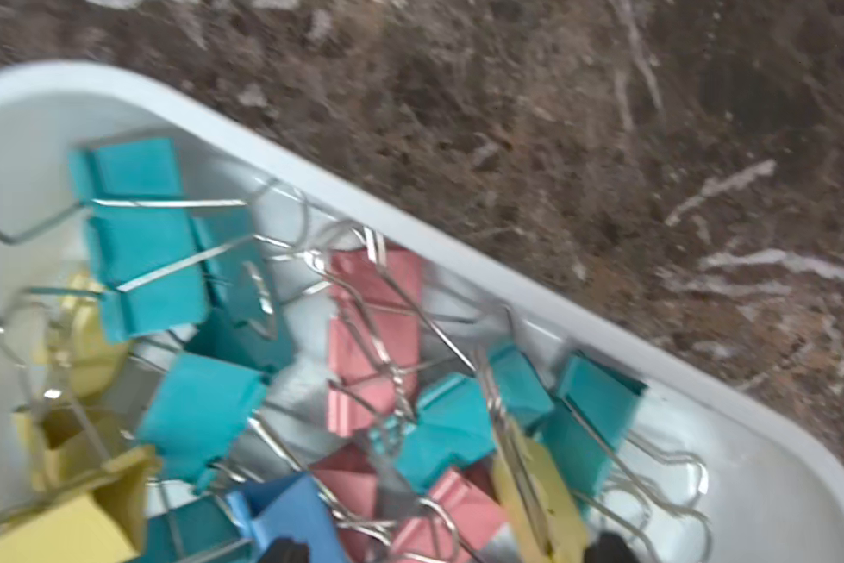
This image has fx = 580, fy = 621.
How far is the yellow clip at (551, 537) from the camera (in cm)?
16.6
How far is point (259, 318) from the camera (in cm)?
17.7
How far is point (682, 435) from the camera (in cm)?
19.1
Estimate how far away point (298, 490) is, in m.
0.16
